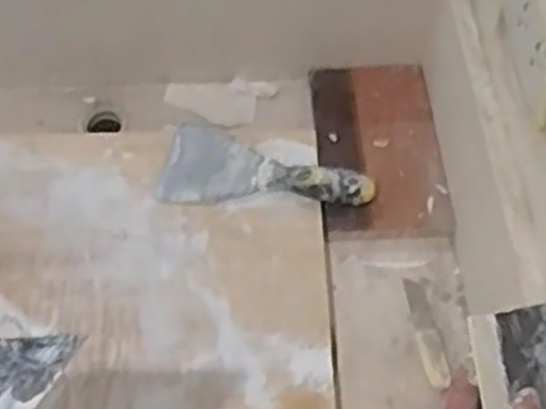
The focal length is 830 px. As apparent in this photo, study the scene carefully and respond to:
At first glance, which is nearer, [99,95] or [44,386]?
[44,386]

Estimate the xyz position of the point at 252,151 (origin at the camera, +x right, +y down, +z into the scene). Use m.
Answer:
(-0.020, -0.051, 0.799)

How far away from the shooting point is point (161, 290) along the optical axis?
73.3 cm

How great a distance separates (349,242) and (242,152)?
5.23 inches

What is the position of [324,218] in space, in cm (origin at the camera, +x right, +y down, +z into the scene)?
(4.8, 1.3, 77.8)

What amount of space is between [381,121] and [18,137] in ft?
1.188

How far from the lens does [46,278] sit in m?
0.733

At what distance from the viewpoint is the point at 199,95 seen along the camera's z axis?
869 millimetres

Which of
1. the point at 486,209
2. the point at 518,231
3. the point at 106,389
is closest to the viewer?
the point at 518,231

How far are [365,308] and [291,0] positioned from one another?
301mm

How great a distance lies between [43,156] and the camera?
80.6 cm

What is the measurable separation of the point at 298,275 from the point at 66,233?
0.213 meters

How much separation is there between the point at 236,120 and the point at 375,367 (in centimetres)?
28.5

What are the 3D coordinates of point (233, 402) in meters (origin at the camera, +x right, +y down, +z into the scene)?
(-0.032, 0.160, 0.681)

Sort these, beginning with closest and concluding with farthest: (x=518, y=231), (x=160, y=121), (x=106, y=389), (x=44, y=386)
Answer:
(x=44, y=386) → (x=518, y=231) → (x=106, y=389) → (x=160, y=121)

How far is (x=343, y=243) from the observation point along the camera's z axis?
777 millimetres

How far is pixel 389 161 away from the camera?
814 mm

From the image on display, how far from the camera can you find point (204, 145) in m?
0.811

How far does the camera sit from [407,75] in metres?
0.873

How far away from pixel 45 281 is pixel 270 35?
0.326 metres

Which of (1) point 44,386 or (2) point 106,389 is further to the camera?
(2) point 106,389

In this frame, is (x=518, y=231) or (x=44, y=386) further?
(x=518, y=231)

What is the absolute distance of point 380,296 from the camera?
2.490ft
